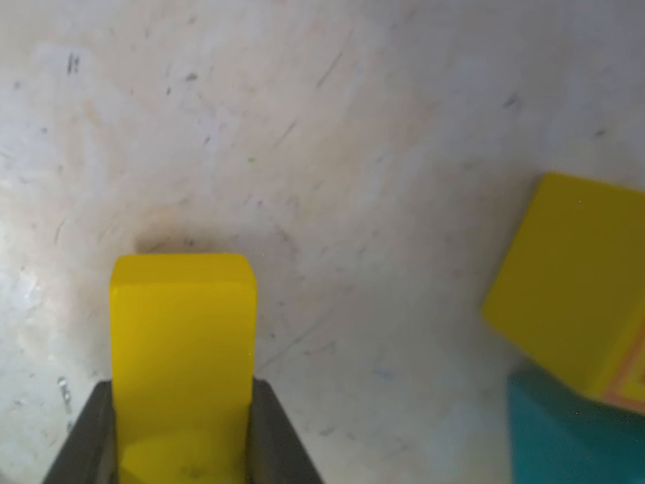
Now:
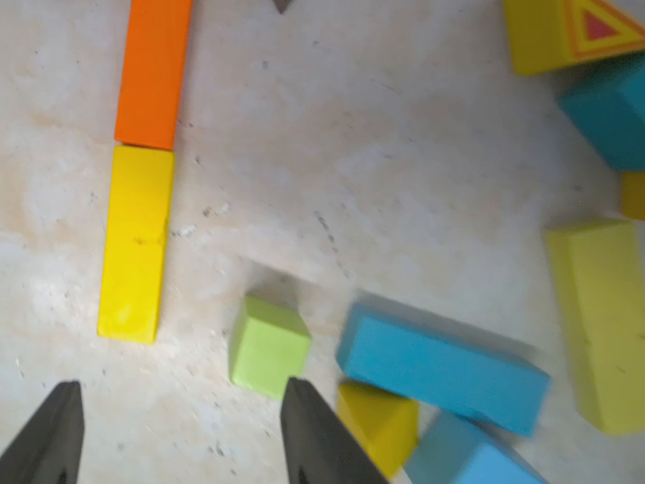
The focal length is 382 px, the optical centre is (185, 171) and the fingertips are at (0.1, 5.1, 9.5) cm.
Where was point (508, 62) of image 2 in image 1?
[481, 291]
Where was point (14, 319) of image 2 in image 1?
out of view
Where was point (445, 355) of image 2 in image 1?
out of view
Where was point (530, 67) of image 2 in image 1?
[515, 339]
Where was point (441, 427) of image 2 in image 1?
out of view
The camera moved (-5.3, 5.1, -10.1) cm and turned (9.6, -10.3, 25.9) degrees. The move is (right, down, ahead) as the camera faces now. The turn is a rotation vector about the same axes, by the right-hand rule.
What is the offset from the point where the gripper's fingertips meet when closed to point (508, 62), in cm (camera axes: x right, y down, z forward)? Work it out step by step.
Same point in image 1: (481, 291)
Lens distortion: small
Without the rotation = (481, 291) rotated by (-9.6, 10.3, -25.9) degrees = (673, 196)
Parallax in x = 673 - 508 = 165 px
Pixels from centre = 673 - 185 = 488 px
Depth = (focal length * move right - pixels from centre * move ahead) / parallax = (382 * (-5.3) - 488 * (-10.1)) / 165 = (-2024.6 - (-4928.8)) / 165 = 2904.2 / 165 = 17.6 cm
Right of the camera ≈ 14.9 cm
Down from the camera ≈ -4.7 cm
Offset = (right, down, depth) - fingertips = (14.9, -4.7, 17.6) - (0.1, 5.1, 9.5) = (14.8, -9.8, 8.1) cm
Is that point where the fingertips would close? no
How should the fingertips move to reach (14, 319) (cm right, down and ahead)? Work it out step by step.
Same point in image 1: out of view, so can't triangulate
Depth by eye ≈ 20.8 cm
Right of the camera ≈ -9.3 cm
Down from the camera ≈ 7.5 cm
Offset = (right, down, depth) - fingertips = (-9.3, 7.5, 20.8) - (0.1, 5.1, 9.5) = (-9.4, 2.4, 11.3) cm
Is that point where the fingertips would close? no
